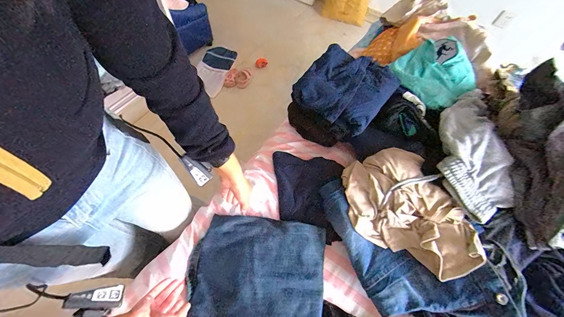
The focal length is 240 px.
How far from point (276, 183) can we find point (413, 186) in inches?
13.32

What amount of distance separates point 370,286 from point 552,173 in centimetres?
43.7

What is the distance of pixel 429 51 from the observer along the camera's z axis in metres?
0.696

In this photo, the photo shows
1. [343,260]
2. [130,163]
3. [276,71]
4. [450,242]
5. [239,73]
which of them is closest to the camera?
[130,163]

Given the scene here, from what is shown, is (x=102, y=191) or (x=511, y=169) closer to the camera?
(x=102, y=191)

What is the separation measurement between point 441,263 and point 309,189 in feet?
1.057

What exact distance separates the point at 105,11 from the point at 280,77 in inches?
58.54

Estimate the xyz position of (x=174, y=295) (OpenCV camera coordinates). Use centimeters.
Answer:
(-21.5, 27.6, 48.5)

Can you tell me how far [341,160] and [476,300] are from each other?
1.350ft

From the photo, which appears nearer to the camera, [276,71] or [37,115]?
[37,115]

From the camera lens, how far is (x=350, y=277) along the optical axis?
0.595 meters

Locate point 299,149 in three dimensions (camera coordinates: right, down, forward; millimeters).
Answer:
(53, -26, 722)

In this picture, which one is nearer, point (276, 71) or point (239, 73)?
point (239, 73)

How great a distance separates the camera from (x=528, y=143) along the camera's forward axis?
54.4 centimetres

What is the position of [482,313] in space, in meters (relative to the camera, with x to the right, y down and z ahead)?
(0.390, 0.303, 0.472)

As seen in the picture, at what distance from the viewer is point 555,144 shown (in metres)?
0.511

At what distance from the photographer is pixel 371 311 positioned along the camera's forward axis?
0.566 m

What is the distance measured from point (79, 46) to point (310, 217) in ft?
1.771

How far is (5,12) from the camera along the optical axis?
0.847ft

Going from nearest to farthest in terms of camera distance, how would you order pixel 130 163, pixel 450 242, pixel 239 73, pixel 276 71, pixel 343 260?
pixel 130 163 < pixel 450 242 < pixel 343 260 < pixel 239 73 < pixel 276 71

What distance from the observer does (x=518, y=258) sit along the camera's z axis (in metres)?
0.540

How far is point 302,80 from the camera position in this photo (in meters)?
0.629

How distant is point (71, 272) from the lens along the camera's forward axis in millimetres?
522
